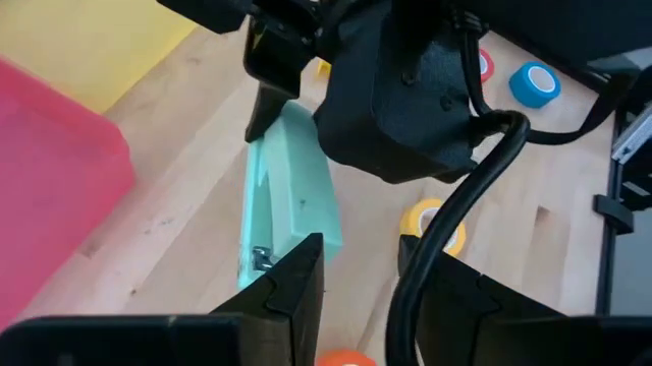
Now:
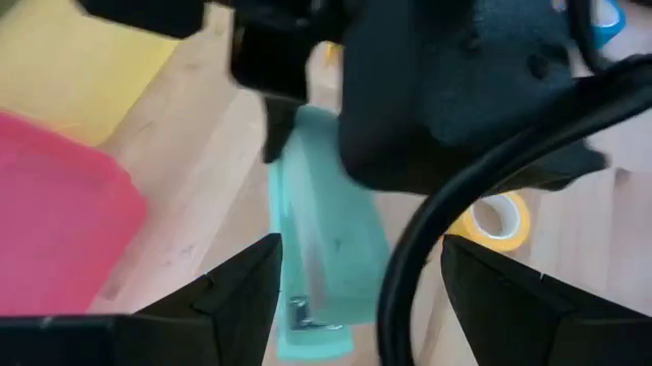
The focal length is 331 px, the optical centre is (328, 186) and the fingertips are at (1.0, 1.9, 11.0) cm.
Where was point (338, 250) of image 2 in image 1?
[302, 208]
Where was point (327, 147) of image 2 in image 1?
[303, 134]
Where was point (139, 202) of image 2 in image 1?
[129, 172]
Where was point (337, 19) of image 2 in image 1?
[332, 46]
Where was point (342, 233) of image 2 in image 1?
[307, 197]
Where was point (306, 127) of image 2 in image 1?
[289, 118]
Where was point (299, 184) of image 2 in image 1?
[276, 157]
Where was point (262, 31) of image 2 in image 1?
[275, 38]
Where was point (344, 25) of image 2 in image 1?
[336, 52]
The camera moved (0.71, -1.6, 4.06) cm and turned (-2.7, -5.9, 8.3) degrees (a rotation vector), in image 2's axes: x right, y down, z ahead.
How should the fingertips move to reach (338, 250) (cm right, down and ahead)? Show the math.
Match in image 1: (302, 208)
Lens distortion: small
Without the rotation = (302, 208) rotated by (2.7, 5.9, -8.3) degrees = (338, 193)
Parallax in y = 193 − 250 = -57 px
Pixels from centre = 193 − 186 = 7 px
Depth = (focal length × move down − pixels from centre × move ahead) / parallax = (331 × (-1.6) − 7 × 4.06) / (-57) = (-529.6 − 28.42) / (-57) = -558.02 / (-57) = 9.8 cm
Right of the camera = (x − centre x) × depth / focal length = (338 − 328) × 9.8 / 331 = 0.3 cm
Down from the camera = (y − centre y) × depth / focal length = (250 − 186) × 9.8 / 331 = 1.9 cm
Offset = (right, down, depth) − fingertips = (0.3, 1.9, 9.8) − (1.0, 1.9, 11.0) = (-0.7, 0.0, -1.2) cm
Between the fingers? yes
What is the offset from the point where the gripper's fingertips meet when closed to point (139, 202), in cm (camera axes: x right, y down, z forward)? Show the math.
Match in image 1: (129, 172)
Lens distortion: small
Without the rotation = (129, 172) rotated by (2.7, 5.9, -8.3) degrees = (172, 183)
Parallax in x = 172 − 139 = 33 px
Pixels from centre = 172 − 328 = -156 px
Depth = (focal length × move right − pixels from centre × move ahead) / parallax = (331 × 0.71 − (-156) × 4.06) / 33 = (235.01 − (-633.36)) / 33 = 868.37 / 33 = 26.3 cm
Right of the camera ≈ -15.2 cm
Down from the camera ≈ 1.3 cm
Offset = (right, down, depth) − fingertips = (-15.2, 1.3, 26.3) − (1.0, 1.9, 11.0) = (-16.2, -0.6, 15.3) cm
Between the fingers? no
